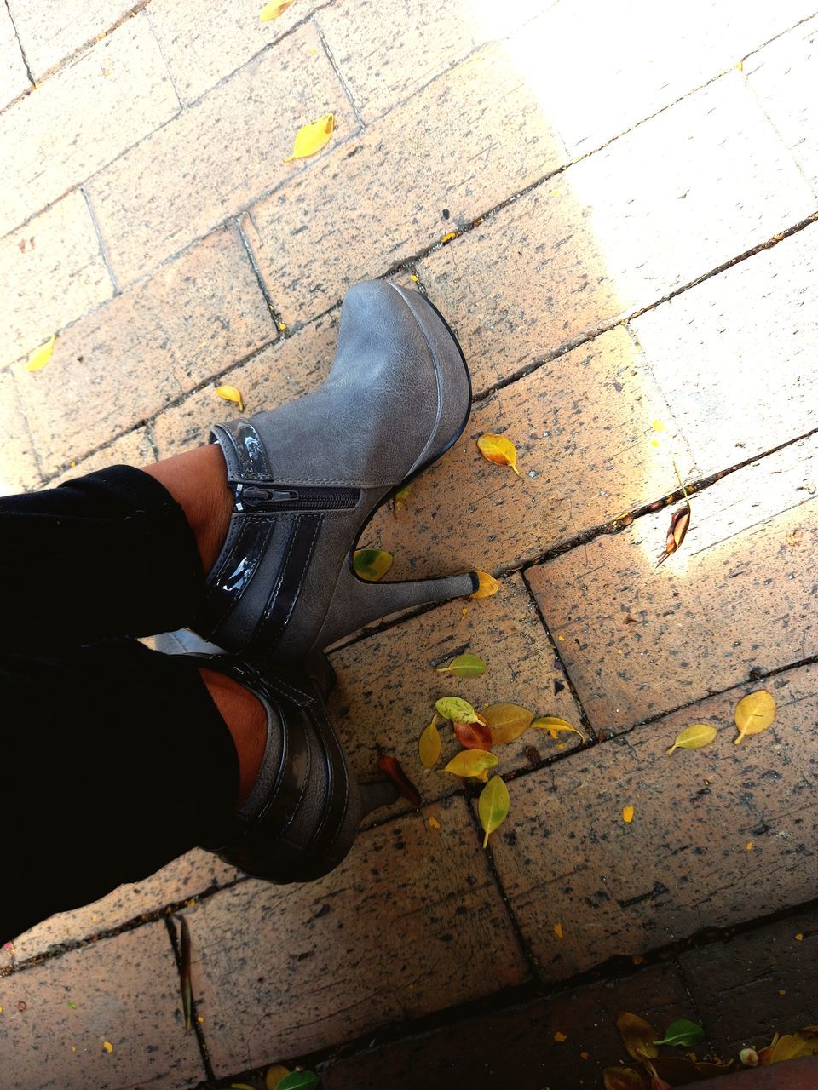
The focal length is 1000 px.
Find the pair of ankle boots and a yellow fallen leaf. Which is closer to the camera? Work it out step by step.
Pair of ankle boots: pixel (314, 569), depth ≈ 57.5 cm
Yellow fallen leaf: pixel (493, 806), depth ≈ 64.3 cm
Comparison: 57.5 < 64.3
Answer: pair of ankle boots
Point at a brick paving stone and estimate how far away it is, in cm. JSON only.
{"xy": [351, 943], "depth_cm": 65.7}
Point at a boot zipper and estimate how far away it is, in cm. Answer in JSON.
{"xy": [293, 498], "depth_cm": 56.1}
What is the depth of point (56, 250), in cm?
84.1
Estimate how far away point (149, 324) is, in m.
0.793
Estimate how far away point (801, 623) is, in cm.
61.1
